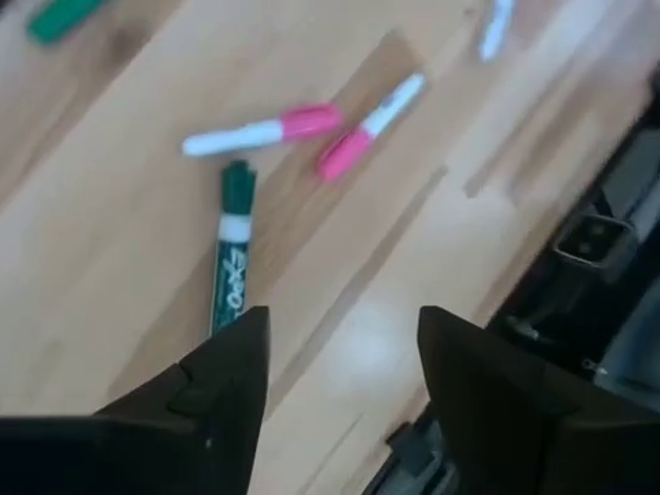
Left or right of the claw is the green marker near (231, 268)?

Pretty sure it's left.

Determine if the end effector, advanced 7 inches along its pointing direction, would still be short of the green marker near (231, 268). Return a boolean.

false

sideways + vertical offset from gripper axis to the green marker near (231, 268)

Shift 2.0 inches to the left and 1.3 inches down.

